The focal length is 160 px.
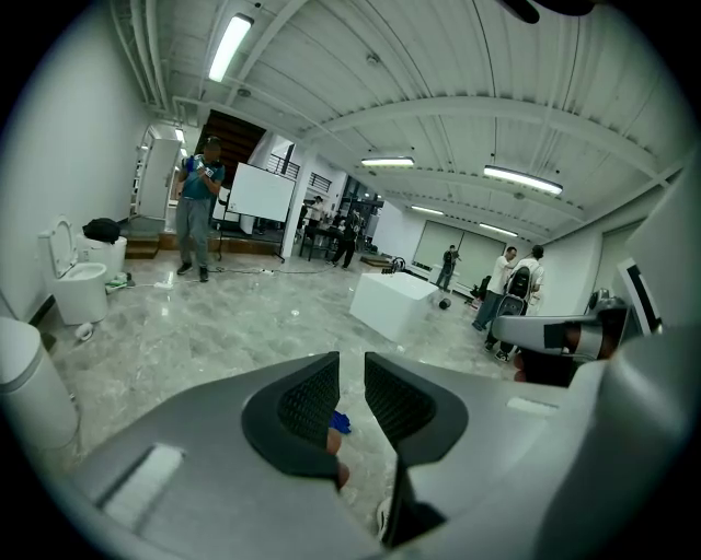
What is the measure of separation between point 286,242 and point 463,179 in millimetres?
3982

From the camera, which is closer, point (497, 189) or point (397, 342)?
point (397, 342)

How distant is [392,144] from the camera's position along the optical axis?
8.566 feet

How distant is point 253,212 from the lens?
2643 mm

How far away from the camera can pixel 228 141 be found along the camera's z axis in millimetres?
2517

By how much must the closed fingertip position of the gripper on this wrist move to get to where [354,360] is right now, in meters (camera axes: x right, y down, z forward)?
(0.001, 0.689, 1.205)

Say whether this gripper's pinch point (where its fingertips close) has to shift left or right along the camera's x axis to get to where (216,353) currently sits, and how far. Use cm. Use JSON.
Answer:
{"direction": "left", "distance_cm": 96.4}

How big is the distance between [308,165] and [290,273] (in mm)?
2485

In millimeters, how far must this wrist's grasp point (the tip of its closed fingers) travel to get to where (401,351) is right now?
1743

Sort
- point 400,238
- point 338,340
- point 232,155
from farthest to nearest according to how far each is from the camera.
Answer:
point 400,238 → point 232,155 → point 338,340

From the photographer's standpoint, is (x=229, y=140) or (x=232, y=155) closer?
(x=229, y=140)

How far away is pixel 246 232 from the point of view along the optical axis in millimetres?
3237

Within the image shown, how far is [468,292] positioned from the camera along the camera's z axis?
5741 millimetres

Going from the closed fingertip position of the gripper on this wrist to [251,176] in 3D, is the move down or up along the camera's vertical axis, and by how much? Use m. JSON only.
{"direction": "up", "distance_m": 1.739}

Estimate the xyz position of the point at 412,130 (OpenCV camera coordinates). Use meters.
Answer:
(0.926, -2.254, 2.017)

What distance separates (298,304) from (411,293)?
4.324 ft

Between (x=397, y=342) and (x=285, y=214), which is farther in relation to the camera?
(x=285, y=214)

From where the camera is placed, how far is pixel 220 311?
1.294 metres

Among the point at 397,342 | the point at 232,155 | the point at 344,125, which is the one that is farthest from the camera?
the point at 232,155

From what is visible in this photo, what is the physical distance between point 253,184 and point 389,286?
2.813m

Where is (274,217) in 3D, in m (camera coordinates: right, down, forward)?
(-1.555, -1.126, 2.979)

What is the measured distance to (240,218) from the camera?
11.319 feet

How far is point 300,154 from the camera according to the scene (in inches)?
297.10

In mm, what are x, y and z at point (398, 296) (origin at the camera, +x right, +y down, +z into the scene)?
(473, 243, 1693)

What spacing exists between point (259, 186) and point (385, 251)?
17.773ft

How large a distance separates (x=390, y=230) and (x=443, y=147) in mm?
4638

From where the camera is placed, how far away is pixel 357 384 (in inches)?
42.28
